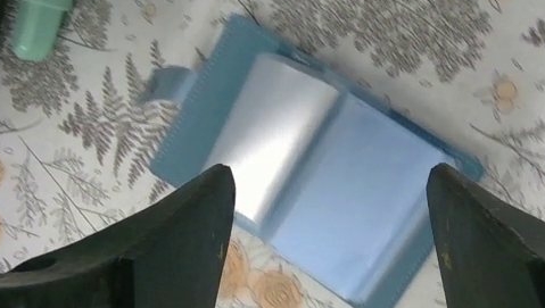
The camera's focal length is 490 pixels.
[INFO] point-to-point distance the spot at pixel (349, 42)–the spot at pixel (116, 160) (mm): 165
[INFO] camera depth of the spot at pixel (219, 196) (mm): 133
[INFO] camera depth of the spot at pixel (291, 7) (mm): 274
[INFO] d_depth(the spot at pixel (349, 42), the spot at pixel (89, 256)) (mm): 179
